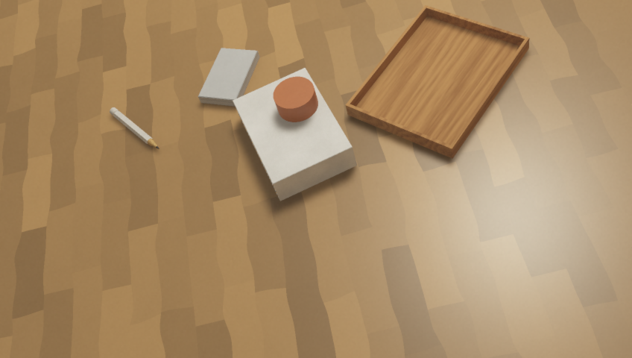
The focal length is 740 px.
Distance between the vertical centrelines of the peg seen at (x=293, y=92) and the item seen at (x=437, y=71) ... 156 mm
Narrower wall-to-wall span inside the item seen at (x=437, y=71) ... 124 mm
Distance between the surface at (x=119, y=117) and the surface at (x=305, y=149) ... 254 mm
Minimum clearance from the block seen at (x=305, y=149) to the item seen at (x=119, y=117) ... 98 mm
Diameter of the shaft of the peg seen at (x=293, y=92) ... 45 mm
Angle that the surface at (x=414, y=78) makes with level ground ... 0 deg
